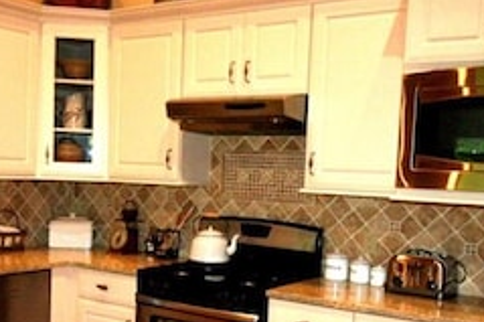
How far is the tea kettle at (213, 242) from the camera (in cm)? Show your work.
Edge pixels: (190, 244), (237, 244)
True size ~ 24.2 cm
Apparent size = 237 - 190 = 47 px
Focal length ~ 680 px
Distance = focal length * true size / apparent size = 680 * 24.2 / 47 = 350.1 cm
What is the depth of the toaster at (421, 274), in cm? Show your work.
Edge pixels: (387, 266), (465, 278)
True size ~ 36.2 cm
Apparent size = sqrt((465 - 387)**2 + (278 - 266)**2) = 79 px
Distance = focal length * true size / apparent size = 680 * 36.2 / 79 = 311.6 cm
